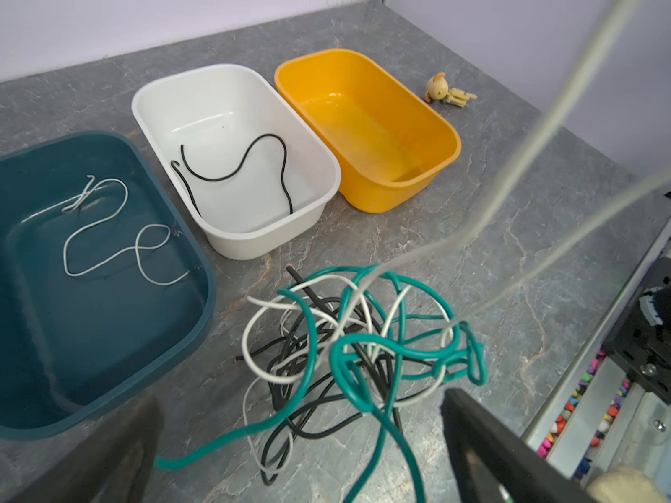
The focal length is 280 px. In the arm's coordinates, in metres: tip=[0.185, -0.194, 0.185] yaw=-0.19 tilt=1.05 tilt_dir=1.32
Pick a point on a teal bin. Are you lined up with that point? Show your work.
Teal bin: pixel (62, 343)
Where the gripper would land if lowered straight down: (268, 432)
Gap right in the picture ≈ -0.185 m
Gap up in the picture ≈ 0.063 m
Picture right, in the arm's axes = (cos(yaw), sin(yaw)) = (cos(-0.19), sin(-0.19)) = (0.982, -0.189)
Picture up, in the arm's axes = (-sin(yaw), cos(yaw)) = (0.189, 0.982)
Move = gap right · picture right + gap up · picture up = -0.185 · (0.982, -0.189) + 0.063 · (0.189, 0.982) = (-0.170, 0.097) m
New position = tip + move = (0.185, -0.194) + (-0.170, 0.097) = (0.015, -0.097) m
Length of the move = √((-0.170)² + 0.097²) = 0.196 m
Lined up (within 0.02 m)? 0.196 ≥ 0.02, so no
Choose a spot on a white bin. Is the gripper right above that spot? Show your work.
White bin: pixel (208, 109)
Where the gripper would land if lowered straight down: (268, 432)
Gap right in the picture ≈ -0.104 m
Gap up in the picture ≈ 0.361 m
Picture right, in the arm's axes = (cos(yaw), sin(yaw)) = (cos(-0.19), sin(-0.19)) = (0.982, -0.189)
Picture up, in the arm's axes = (-sin(yaw), cos(yaw)) = (0.189, 0.982)
Move = gap right · picture right + gap up · picture up = -0.104 · (0.982, -0.189) + 0.361 · (0.189, 0.982) = (-0.034, 0.374) m
New position = tip + move = (0.185, -0.194) + (-0.034, 0.374) = (0.151, 0.180) m
Length of the move = √((-0.034)² + 0.374²) = 0.376 m
Lined up (within 0.02 m)? 0.376 ≥ 0.02, so no
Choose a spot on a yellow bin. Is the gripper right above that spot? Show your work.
Yellow bin: pixel (392, 142)
Where the gripper would land if lowered straight down: (268, 432)
Gap right in the picture ≈ 0.170 m
Gap up in the picture ≈ 0.353 m
Picture right, in the arm's axes = (cos(yaw), sin(yaw)) = (cos(-0.19), sin(-0.19)) = (0.982, -0.189)
Picture up, in the arm's axes = (-sin(yaw), cos(yaw)) = (0.189, 0.982)
Move = gap right · picture right + gap up · picture up = 0.170 · (0.982, -0.189) + 0.353 · (0.189, 0.982) = (0.234, 0.315) m
New position = tip + move = (0.185, -0.194) + (0.234, 0.315) = (0.419, 0.121) m
Length of the move = √(0.234² + 0.315²) = 0.392 m
Lined up (within 0.02 m)? 0.392 ≥ 0.02, so no
